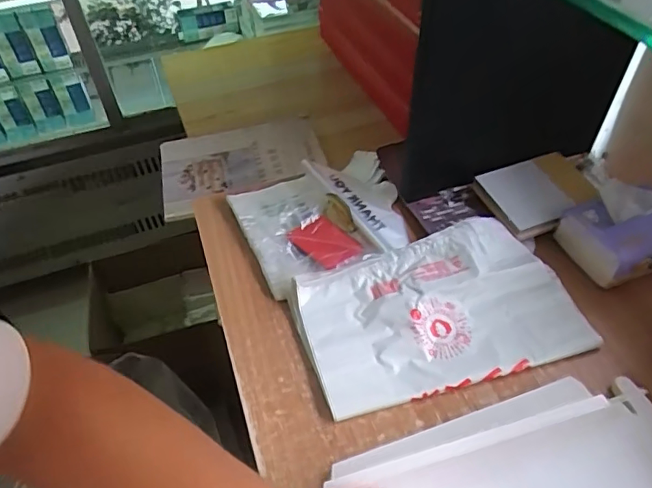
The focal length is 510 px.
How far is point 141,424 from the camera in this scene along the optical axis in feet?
0.975

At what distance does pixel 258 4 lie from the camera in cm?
142.4

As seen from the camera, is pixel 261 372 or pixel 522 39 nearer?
pixel 261 372

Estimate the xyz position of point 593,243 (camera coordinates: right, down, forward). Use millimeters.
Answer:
(308, -1, 590)

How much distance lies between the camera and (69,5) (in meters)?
1.037

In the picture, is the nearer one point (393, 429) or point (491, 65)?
point (393, 429)

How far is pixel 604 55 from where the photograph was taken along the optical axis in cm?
65.8

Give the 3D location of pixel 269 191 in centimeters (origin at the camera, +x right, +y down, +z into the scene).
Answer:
(-8.1, -7.5, 73.8)

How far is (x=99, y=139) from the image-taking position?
50.26 inches

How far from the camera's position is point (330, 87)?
103.3 centimetres

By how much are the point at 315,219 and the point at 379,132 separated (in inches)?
13.43

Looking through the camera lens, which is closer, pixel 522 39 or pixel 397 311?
pixel 397 311

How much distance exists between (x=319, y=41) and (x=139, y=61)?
2.191 feet

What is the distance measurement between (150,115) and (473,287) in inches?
40.19

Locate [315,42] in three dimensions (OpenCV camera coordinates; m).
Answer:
(-0.025, -0.465, 1.181)

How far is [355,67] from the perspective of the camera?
1.123 metres

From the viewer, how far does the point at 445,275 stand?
1.972ft

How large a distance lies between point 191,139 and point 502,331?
2.009 feet

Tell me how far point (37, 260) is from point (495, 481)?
1.436 meters

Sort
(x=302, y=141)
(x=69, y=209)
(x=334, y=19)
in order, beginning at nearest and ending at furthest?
(x=302, y=141), (x=334, y=19), (x=69, y=209)

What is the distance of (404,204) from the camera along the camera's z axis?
0.716 m

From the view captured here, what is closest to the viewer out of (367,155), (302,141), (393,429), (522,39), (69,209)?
(393,429)

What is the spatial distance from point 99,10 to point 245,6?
1.362ft
